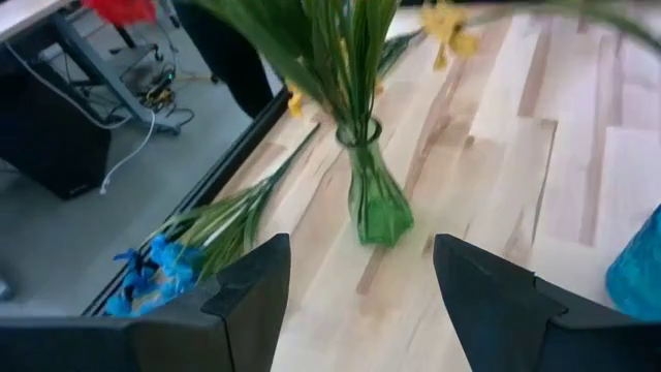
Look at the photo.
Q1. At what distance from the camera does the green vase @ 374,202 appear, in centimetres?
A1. 30.6 cm

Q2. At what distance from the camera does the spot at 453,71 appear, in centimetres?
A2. 48.0 cm

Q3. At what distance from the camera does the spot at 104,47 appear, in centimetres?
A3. 331.2 cm

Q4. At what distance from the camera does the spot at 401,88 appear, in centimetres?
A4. 48.5 cm

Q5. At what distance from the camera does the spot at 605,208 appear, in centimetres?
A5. 29.9 cm

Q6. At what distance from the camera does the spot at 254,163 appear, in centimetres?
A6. 46.4 cm

